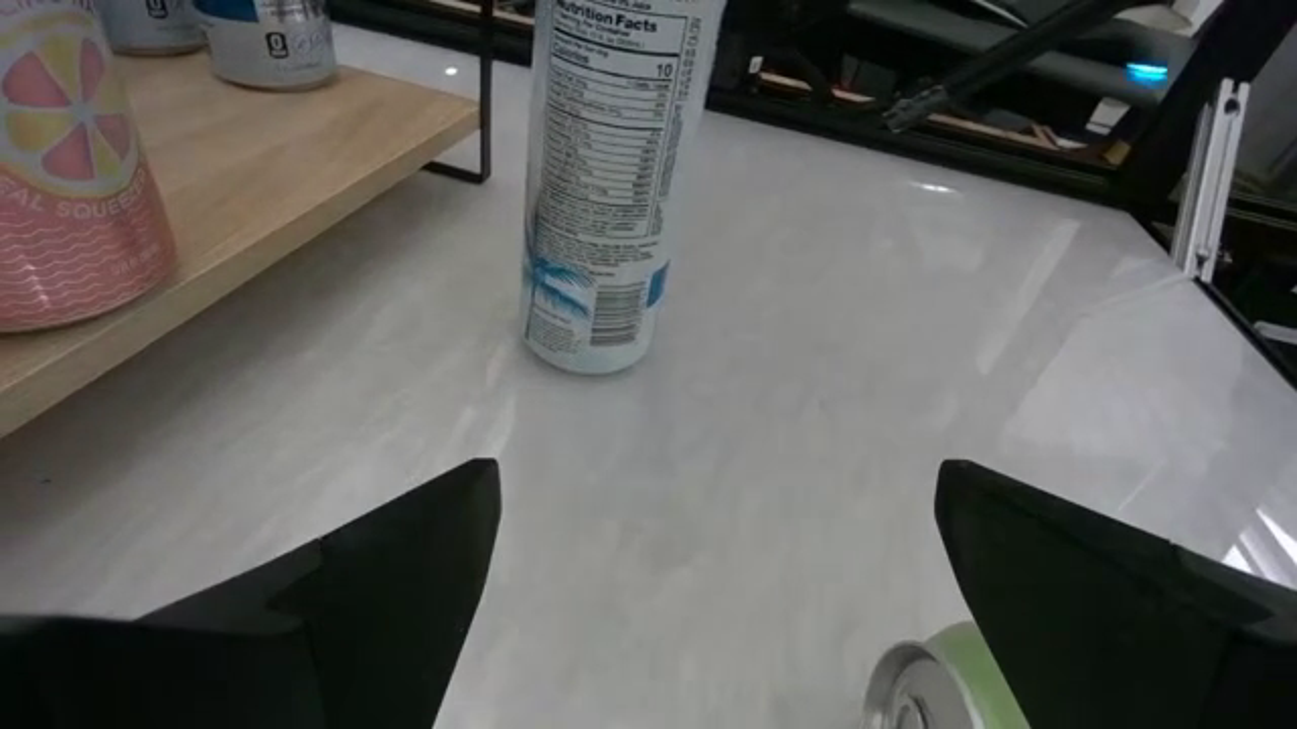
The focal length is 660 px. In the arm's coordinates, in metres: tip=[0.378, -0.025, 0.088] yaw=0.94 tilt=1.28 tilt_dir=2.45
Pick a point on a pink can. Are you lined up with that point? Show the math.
Pink can: at (88, 244)
Going straight down, the gripper lands: below the image
Error right in the image ~ -0.152 m
Error up in the image ~ 0.074 m
Image right, in the arm's axes = (cos(yaw), sin(yaw)) = (cos(0.94), sin(0.94)) = (0.590, 0.808)
Image up, in the arm's axes = (-sin(yaw), cos(yaw)) = (-0.808, 0.590)
Move = error right * image right + error up * image up = -0.152 * (0.590, 0.808) + 0.074 * (-0.808, 0.590) = (-0.149, -0.079) m
New position = tip + move = (0.378, -0.025) + (-0.149, -0.079) = (0.229, -0.104) m
Distance to move = sqrt((-0.149)**2 + (-0.079)**2) = 0.169 m
Lined up (within 0.02 m)? 0.169 >= 0.02, so no
